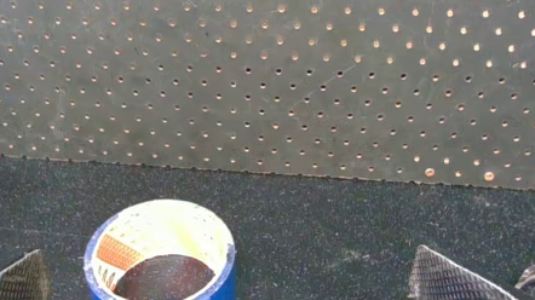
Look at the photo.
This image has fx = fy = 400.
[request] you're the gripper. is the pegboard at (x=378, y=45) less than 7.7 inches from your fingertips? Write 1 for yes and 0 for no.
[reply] 0
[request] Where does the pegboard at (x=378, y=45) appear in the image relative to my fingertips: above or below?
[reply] above
